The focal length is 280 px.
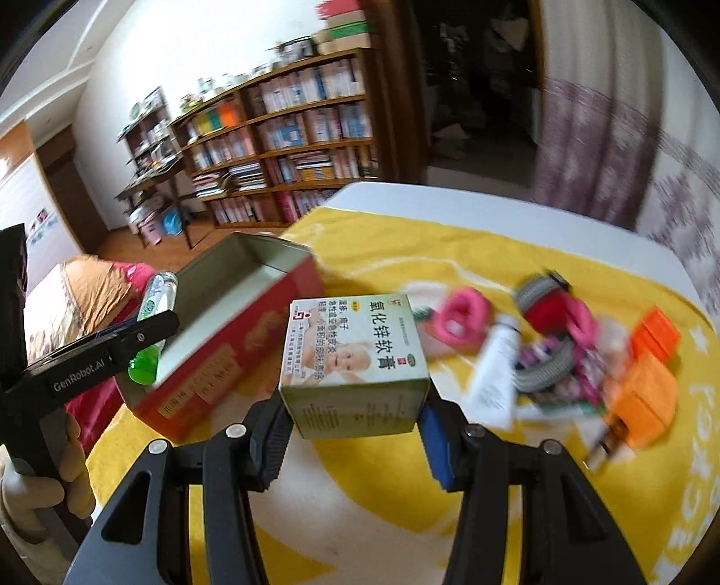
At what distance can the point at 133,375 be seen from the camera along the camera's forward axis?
14.1 cm

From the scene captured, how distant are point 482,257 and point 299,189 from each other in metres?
1.578

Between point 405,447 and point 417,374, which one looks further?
point 405,447

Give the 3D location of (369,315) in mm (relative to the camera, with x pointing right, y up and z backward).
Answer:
(6, -3, -104)

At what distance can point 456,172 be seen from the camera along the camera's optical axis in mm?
2211

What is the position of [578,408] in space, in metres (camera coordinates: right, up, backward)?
(0.177, -0.081, -0.153)

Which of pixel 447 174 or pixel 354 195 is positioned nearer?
pixel 354 195

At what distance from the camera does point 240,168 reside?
1.650 meters

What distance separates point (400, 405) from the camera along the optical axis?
92 mm

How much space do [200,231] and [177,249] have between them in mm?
275

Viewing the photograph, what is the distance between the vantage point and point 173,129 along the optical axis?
4.853ft

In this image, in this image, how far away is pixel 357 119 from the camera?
120.5cm

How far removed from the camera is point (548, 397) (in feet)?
0.506

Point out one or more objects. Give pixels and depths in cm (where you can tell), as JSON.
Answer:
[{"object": "pink ring toy", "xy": [461, 317]}, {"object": "pale green ointment box", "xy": [353, 360], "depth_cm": 9.0}, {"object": "sanitizer bottle", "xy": [155, 306], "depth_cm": 17.1}, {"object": "white tube", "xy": [495, 374], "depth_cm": 19.0}, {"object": "red tin", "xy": [234, 333], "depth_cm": 22.9}, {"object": "yellow towel", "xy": [405, 252], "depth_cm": 34.0}]

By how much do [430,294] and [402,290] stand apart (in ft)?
0.098

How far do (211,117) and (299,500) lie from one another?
218.7 cm

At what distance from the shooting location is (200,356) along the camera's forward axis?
0.207 m

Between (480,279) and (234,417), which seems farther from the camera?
(480,279)
